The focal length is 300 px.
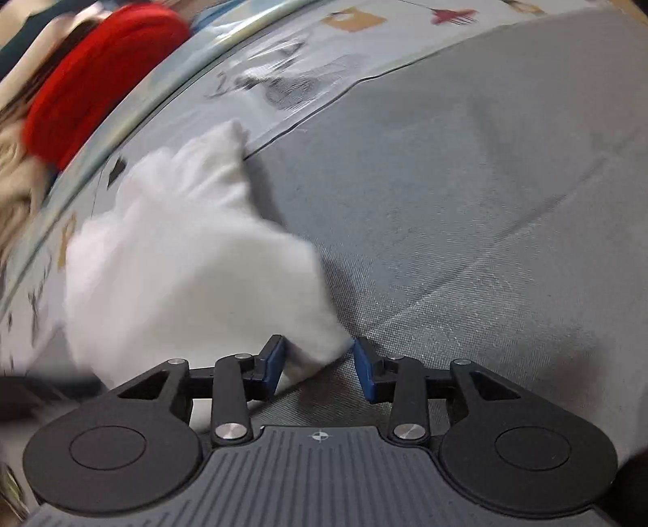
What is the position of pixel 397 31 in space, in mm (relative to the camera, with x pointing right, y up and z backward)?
(84, 269, -253)

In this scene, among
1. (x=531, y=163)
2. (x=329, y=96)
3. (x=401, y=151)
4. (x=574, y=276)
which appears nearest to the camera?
(x=574, y=276)

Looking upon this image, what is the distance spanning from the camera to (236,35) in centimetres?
40.1

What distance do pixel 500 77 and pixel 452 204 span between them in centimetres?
14.5

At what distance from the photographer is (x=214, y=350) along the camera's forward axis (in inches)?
5.49

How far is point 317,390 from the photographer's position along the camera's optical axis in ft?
0.48

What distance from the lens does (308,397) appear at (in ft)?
0.48

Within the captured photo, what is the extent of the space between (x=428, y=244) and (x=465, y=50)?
216 mm

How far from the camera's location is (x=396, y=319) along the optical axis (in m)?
0.15

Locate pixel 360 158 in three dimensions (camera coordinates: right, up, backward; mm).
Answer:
(27, 78, -199)

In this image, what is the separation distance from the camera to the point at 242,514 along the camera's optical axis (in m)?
0.04

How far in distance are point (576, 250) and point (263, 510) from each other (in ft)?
0.59

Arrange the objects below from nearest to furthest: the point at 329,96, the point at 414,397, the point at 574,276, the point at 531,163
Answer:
the point at 414,397 → the point at 574,276 → the point at 531,163 → the point at 329,96

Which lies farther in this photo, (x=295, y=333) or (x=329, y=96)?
(x=329, y=96)

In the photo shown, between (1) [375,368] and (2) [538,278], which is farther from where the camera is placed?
(2) [538,278]

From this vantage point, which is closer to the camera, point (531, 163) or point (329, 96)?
point (531, 163)

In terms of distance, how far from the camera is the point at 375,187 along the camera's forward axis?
0.610 ft

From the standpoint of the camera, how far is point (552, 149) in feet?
0.48

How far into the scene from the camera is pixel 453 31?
22.3 cm

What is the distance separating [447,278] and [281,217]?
0.379ft

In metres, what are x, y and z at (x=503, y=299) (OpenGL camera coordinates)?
(0.091, -0.014, -0.134)

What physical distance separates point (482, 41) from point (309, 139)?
212mm

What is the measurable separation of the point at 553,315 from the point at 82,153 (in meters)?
0.92
